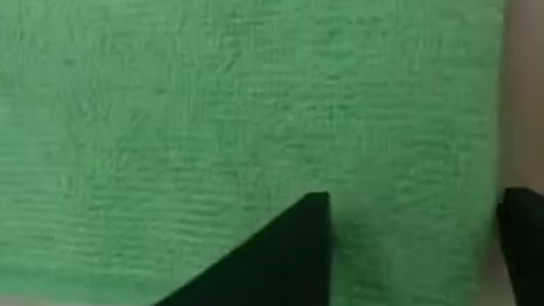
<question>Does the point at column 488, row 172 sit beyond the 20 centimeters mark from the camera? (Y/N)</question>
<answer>N.</answer>
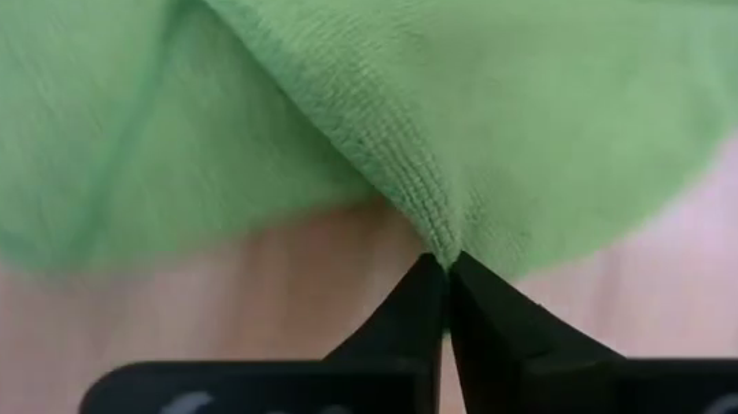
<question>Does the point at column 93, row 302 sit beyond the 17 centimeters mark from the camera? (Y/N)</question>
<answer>N.</answer>
